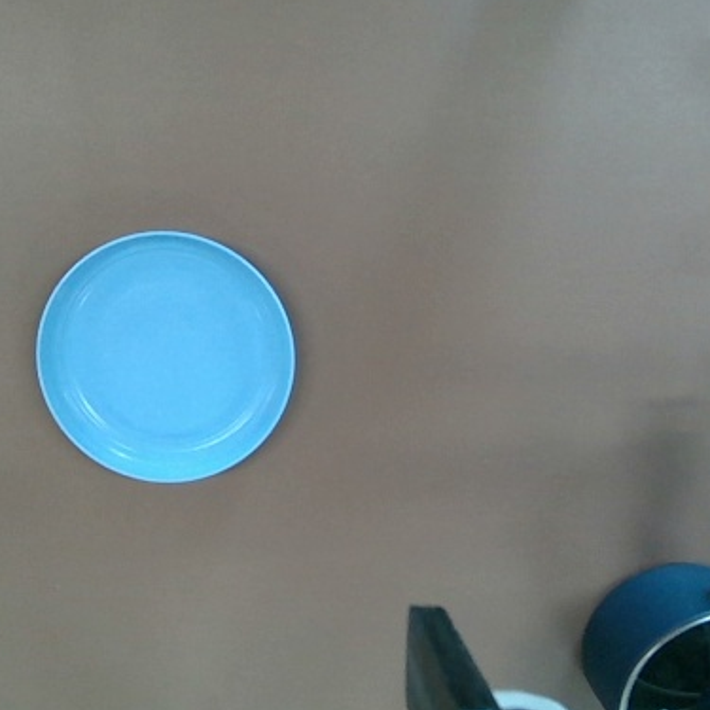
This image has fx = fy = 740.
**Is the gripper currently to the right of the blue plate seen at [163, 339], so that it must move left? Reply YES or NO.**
YES

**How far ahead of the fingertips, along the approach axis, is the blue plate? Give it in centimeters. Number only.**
42.3

